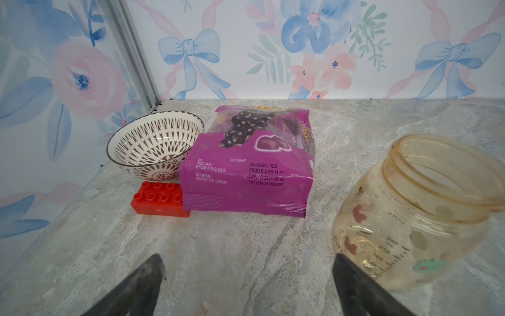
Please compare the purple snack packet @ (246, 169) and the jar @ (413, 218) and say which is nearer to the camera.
The jar
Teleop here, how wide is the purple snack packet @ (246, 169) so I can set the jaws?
13 centimetres
